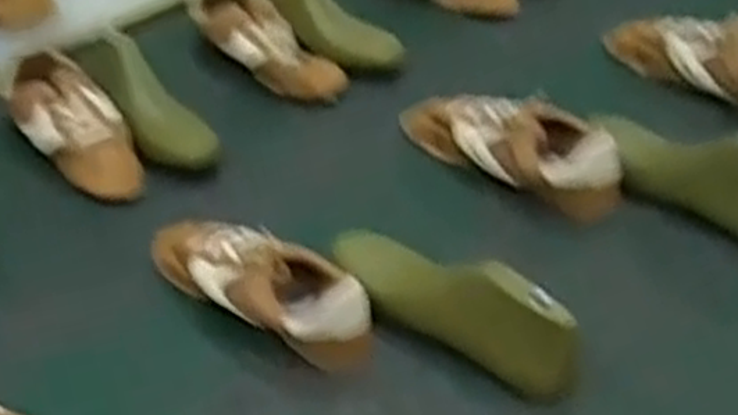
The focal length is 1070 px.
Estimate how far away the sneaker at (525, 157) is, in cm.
103.2
